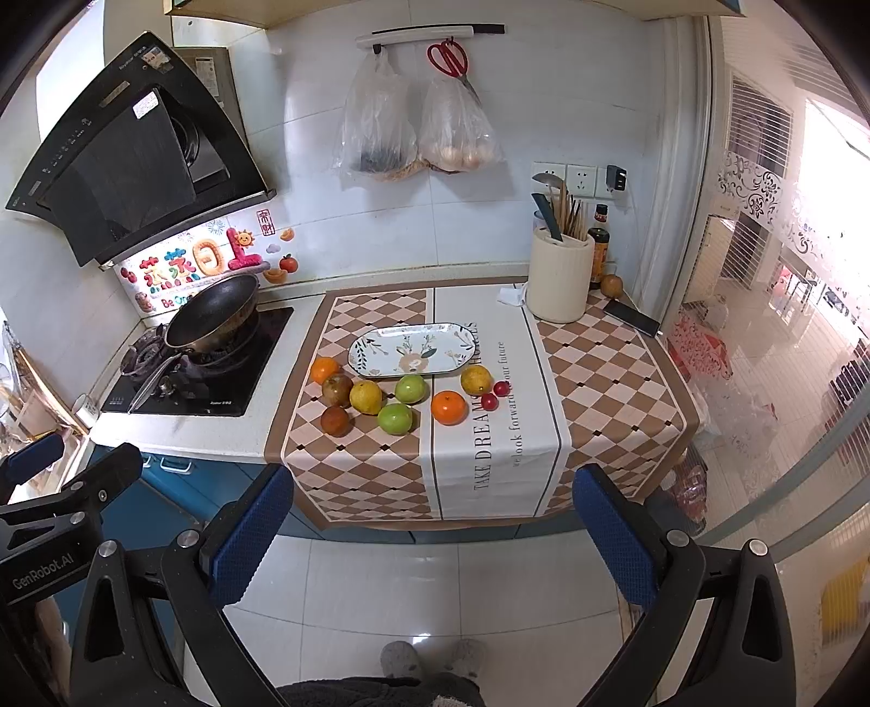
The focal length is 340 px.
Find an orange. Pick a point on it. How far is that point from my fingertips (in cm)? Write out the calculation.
Where the fingertips would meet: at (435, 462), depth ≈ 12.9 cm
Orange: at (448, 406), depth ≈ 59.4 cm
Ahead = object depth − fingertip depth = 59.4 − 12.9 = 46.5 cm
Right of the fingertips ≈ 2.8 cm
Down from the fingertips ≈ 2.9 cm
Straight-line distance = √(ahead² + right² + down²) = √(46.5² + 2.8² + 2.9²) = 46.7 cm
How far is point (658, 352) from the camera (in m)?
0.68
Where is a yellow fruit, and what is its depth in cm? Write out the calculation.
Position in the image: (367, 398)
Edges: (365, 380), (365, 414)
Apparent span = 414 − 380 = 34 px
Actual span ≈ 6.2 cm
Distance from the camera = focal length × actual span / apparent span = 340 × 6.2 / 34 = 62.0 cm
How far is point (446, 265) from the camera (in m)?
0.94
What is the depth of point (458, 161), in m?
0.63
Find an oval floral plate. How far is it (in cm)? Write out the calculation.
Position in the image: (391, 352)
Edges: (348, 355), (475, 345)
Apparent span = √((475 − 348)² + (355 − 345)²) = 127 px
Actual span ≈ 28.2 cm
Distance from the camera = focal length × actual span / apparent span = 340 × 28.2 / 127 = 75.5 cm
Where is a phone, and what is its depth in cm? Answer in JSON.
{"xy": [623, 312], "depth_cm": 78.1}
